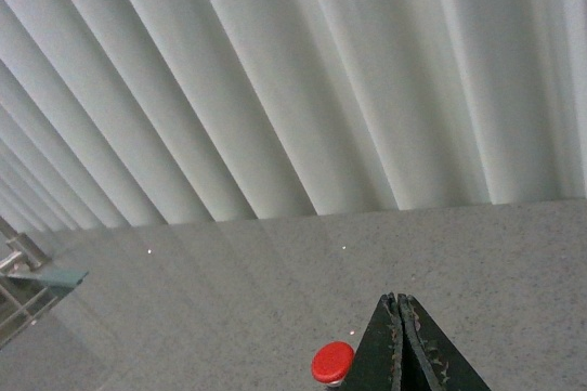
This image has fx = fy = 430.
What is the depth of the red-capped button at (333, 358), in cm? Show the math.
Physical size ~ 3.6 cm
Opposite edges: (322, 382), (342, 341)
Size in pixels = sqrt((342 - 322)**2 + (382 - 341)**2) = 46 px
Distance from the camera = focal length * physical size / size in pixels = 430 * 3.6 / 46 = 33.7 cm
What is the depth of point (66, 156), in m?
0.913
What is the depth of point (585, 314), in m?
0.381
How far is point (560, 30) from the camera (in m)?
0.458
